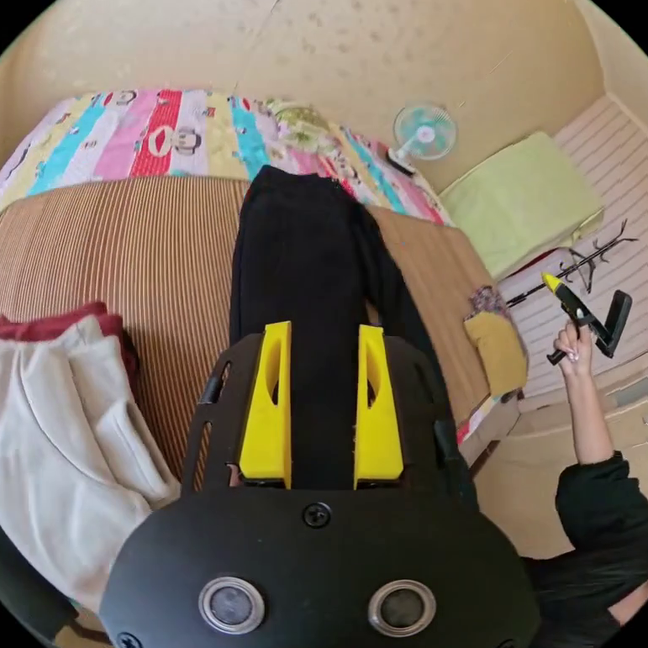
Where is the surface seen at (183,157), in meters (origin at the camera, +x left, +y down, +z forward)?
(0.399, -0.473, 0.506)

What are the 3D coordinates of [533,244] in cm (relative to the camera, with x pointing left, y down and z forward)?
(-179.3, -69.7, 149.1)

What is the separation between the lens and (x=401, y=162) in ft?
4.194

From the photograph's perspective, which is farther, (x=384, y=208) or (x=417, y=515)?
(x=384, y=208)

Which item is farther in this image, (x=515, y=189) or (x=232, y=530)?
(x=515, y=189)

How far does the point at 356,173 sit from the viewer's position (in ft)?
3.133

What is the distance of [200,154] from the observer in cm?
54.3

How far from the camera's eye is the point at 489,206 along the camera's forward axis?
171.5cm

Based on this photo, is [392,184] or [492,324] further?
[392,184]

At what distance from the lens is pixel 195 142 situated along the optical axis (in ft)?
1.827

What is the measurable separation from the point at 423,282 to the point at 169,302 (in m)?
0.761

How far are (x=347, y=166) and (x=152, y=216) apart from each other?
2.879ft

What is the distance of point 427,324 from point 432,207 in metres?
0.914

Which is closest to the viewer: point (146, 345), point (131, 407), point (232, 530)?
point (232, 530)

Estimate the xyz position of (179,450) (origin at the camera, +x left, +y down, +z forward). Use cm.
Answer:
(20.4, 17.6, 26.8)

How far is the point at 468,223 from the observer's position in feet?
6.254

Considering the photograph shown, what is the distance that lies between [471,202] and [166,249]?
246.8 cm

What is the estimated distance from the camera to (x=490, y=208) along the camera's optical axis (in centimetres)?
171.3

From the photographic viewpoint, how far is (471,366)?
0.719m

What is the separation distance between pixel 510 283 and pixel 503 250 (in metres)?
0.546

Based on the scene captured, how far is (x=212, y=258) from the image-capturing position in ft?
1.386

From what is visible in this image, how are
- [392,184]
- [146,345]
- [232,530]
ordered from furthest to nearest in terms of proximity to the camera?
1. [392,184]
2. [146,345]
3. [232,530]

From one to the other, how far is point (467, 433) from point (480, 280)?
32.64 inches
